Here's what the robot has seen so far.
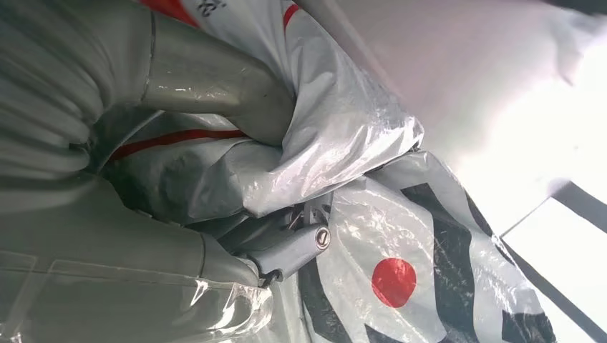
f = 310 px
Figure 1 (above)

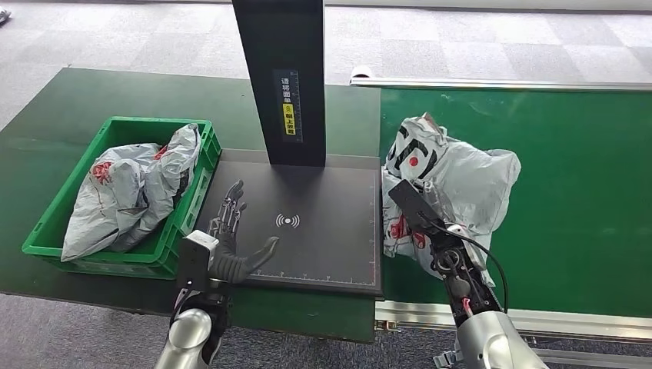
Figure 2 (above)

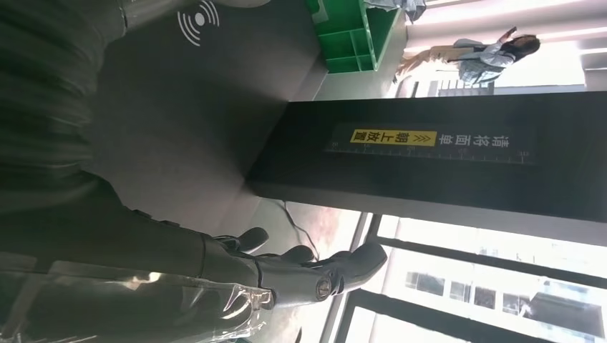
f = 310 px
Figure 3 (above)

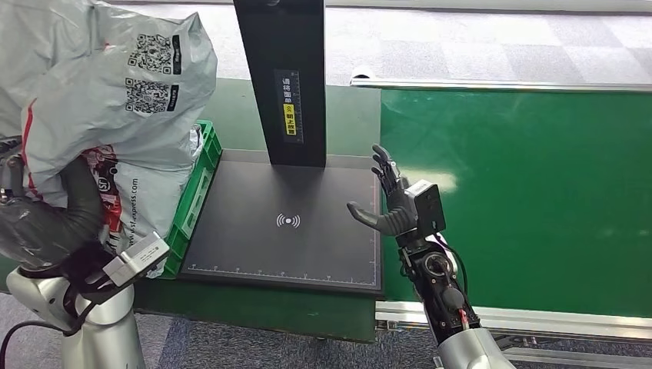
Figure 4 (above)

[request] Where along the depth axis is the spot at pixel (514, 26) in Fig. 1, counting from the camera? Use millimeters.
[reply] 205mm
